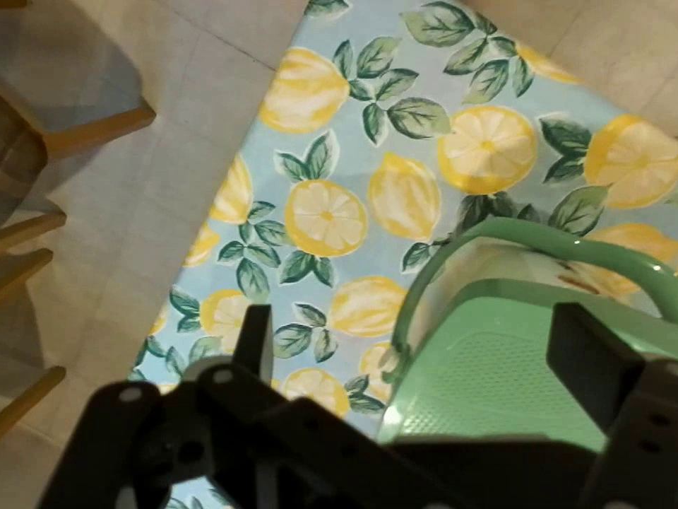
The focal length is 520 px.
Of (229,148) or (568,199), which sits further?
(229,148)

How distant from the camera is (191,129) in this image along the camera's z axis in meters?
1.296

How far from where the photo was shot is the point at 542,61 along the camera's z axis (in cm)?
40.6

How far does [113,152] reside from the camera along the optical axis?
1351 millimetres

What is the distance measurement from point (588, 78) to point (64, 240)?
1456mm

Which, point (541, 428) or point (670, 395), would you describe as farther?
point (541, 428)

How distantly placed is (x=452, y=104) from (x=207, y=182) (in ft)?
3.347

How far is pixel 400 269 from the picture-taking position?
494 millimetres

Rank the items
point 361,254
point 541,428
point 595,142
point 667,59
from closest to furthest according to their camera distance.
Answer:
1. point 541,428
2. point 595,142
3. point 361,254
4. point 667,59

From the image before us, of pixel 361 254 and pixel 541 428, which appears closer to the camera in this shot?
pixel 541 428

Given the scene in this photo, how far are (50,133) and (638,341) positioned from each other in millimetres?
977

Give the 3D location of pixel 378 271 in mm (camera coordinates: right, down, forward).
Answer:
(37, 17, 499)

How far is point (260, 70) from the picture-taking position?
3.966 feet

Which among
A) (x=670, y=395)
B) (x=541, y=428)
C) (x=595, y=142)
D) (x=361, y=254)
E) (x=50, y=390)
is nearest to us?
(x=670, y=395)

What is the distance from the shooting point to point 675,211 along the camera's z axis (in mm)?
433

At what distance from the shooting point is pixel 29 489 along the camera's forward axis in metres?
1.625

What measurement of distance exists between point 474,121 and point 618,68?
3.296ft

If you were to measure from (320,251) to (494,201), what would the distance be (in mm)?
164

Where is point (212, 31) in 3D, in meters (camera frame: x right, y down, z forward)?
(-0.294, -0.515, 1.190)

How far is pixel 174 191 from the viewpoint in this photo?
4.498ft

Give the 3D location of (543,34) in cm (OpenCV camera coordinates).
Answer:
(46.6, -50.2, 121.0)

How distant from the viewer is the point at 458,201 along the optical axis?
1.505 feet

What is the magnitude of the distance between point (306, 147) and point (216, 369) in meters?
0.366
